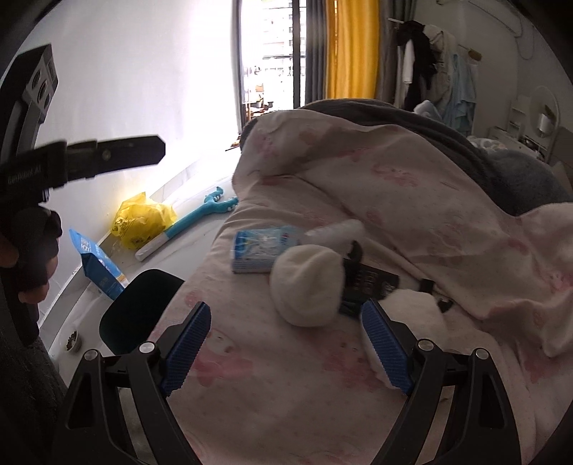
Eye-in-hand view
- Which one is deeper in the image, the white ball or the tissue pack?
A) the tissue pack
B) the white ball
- A
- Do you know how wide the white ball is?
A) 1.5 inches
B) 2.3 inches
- B
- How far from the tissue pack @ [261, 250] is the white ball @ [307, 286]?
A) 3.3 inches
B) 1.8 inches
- A
